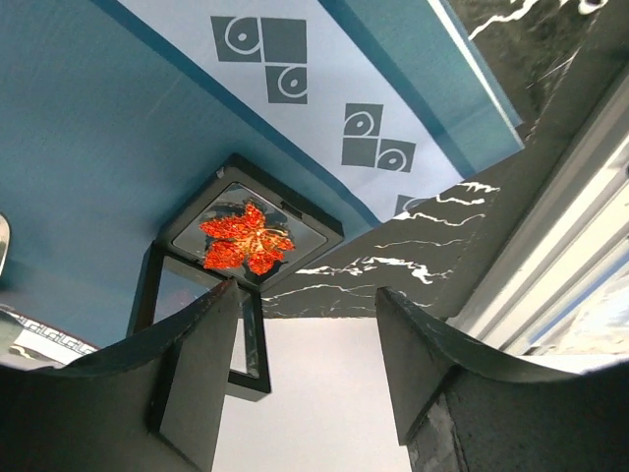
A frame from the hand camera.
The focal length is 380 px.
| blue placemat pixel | column 109, row 158 |
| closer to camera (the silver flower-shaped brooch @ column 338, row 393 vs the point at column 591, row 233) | Not found. |
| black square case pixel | column 319, row 229 |
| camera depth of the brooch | 184 millimeters. |
